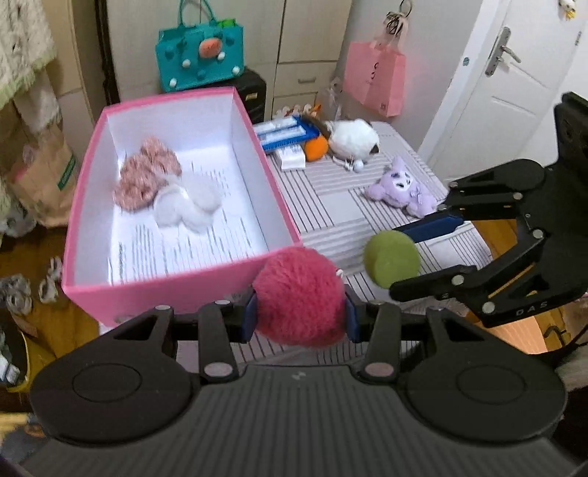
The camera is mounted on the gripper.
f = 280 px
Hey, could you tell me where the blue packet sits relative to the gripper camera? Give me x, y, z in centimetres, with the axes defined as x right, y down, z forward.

(-1.8, -15.3, 41.9)

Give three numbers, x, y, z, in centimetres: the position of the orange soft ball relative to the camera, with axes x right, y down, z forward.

(3.2, -12.4, 42.5)

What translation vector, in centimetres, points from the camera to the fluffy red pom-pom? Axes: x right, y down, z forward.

(0.2, 3.4, 13.2)

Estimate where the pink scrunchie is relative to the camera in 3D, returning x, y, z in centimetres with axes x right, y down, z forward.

(-19.3, -6.4, 30.9)

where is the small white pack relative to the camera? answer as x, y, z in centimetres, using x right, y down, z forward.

(-0.6, -10.1, 40.8)

